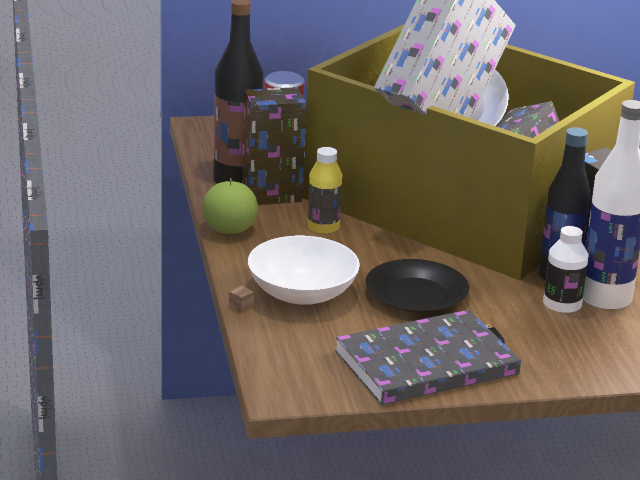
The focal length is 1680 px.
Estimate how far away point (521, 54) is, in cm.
266.3
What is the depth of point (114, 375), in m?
3.310
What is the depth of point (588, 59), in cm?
306.2
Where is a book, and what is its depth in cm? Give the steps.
Pixel: (426, 356)
Opposite edges: (353, 372), (501, 341)
Span in the image = sqrt((501 - 353)^2 + (372 - 341)^2) = 151 px
Actual span: about 21.0 cm
Depth = focal length * actual span / span in the image = 1680 * 21.0 / 151 = 233.6 cm
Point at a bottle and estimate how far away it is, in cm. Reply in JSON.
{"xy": [230, 94], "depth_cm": 260.9}
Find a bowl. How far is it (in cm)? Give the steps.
Pixel: (303, 268)
Opposite edges: (250, 270), (357, 270)
Span in the image = 357 - 250 = 107 px
Actual span: about 15.2 cm
Depth = focal length * actual span / span in the image = 1680 * 15.2 / 107 = 238.7 cm
